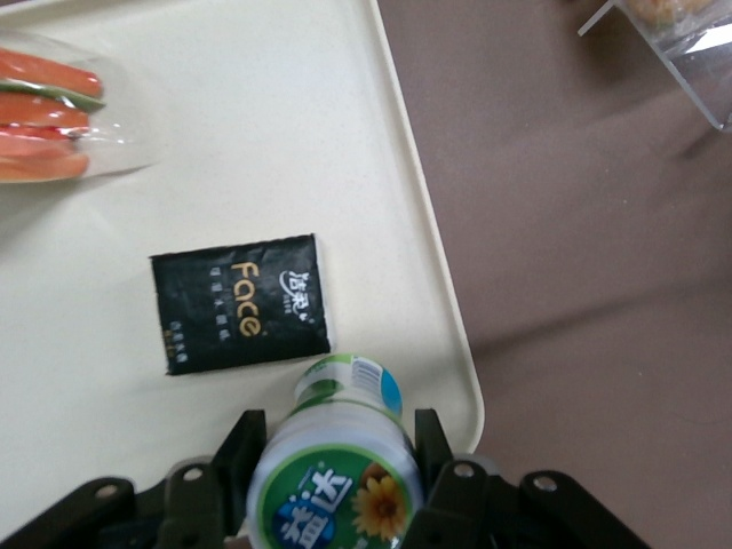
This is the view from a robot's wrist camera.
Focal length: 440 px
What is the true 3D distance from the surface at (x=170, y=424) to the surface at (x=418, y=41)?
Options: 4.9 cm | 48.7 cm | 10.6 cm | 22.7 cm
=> 22.7 cm
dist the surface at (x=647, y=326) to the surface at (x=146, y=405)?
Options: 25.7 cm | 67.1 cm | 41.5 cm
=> 25.7 cm
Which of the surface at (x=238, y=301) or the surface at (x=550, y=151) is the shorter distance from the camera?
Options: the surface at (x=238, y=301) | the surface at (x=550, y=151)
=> the surface at (x=238, y=301)
